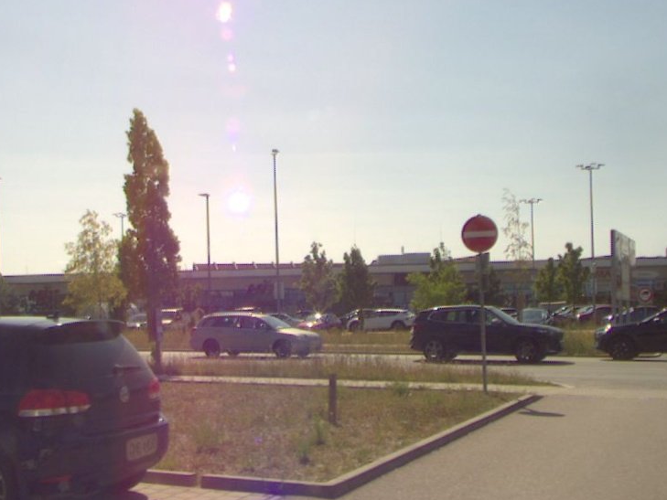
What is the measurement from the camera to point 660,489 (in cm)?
765

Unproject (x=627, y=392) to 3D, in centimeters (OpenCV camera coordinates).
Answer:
(544, 258, 1731)

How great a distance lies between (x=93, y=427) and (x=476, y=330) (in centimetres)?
2145

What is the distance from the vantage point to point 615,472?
8.43 m

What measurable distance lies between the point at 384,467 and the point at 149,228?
1602 cm

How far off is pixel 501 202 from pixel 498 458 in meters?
32.3

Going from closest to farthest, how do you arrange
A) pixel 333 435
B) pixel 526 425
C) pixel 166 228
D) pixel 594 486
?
pixel 594 486 → pixel 333 435 → pixel 526 425 → pixel 166 228

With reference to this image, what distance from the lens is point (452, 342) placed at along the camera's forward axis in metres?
27.0

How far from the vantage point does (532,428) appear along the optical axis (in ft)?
37.3

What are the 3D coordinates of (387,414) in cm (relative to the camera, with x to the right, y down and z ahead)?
(75, 226, 1287)

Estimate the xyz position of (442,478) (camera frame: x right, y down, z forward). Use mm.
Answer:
(961, 1971, 8055)

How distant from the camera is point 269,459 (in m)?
8.99

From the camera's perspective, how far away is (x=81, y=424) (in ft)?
20.3

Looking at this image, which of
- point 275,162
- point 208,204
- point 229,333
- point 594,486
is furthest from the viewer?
point 275,162

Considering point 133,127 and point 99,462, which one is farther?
point 133,127

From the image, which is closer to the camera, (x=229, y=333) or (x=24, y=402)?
(x=24, y=402)

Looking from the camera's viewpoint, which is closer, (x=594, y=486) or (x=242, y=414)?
(x=594, y=486)

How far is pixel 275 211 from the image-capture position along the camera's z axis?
171 ft

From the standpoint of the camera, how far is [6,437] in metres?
5.98

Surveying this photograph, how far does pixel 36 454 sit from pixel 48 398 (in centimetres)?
39

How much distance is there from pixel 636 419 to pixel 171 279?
13995mm

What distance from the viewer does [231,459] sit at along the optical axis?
909 cm

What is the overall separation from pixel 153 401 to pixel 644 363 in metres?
23.0
